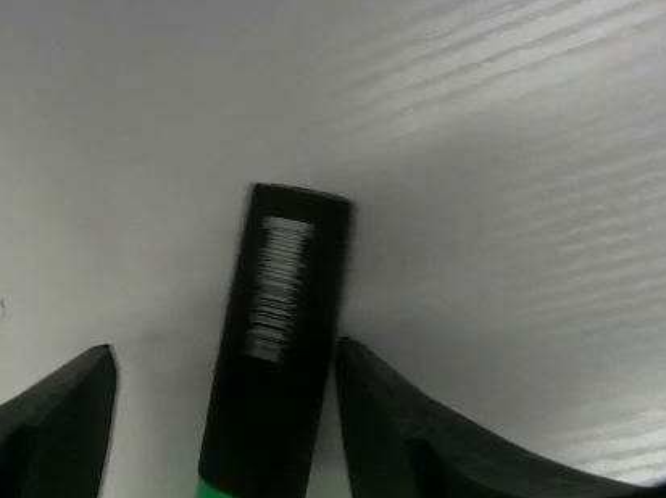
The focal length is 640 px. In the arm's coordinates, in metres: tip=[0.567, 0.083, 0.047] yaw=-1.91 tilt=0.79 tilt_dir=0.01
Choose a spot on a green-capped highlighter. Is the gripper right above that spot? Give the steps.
Green-capped highlighter: at (286, 286)
Where the gripper would land: (225, 356)
Offset right in the picture ≈ 0.015 m
Offset up in the picture ≈ 0.017 m
Picture right, in the arm's axes = (cos(yaw), sin(yaw)) = (cos(-1.91), sin(-1.91)) = (-0.333, -0.943)
Picture up, in the arm's axes = (-sin(yaw), cos(yaw)) = (0.943, -0.333)
Move = offset right × picture right + offset up × picture up = 0.015 × (-0.333, -0.943) + 0.017 × (0.943, -0.333) = (0.011, -0.020) m
Goal = tip + move = (0.567, 0.083) + (0.011, -0.020) = (0.578, 0.063) m
Length of the move = √(0.011² + (-0.020)²) = 0.023 m
Lined up (within 0.02 m)? 0.023 ≥ 0.02, so no
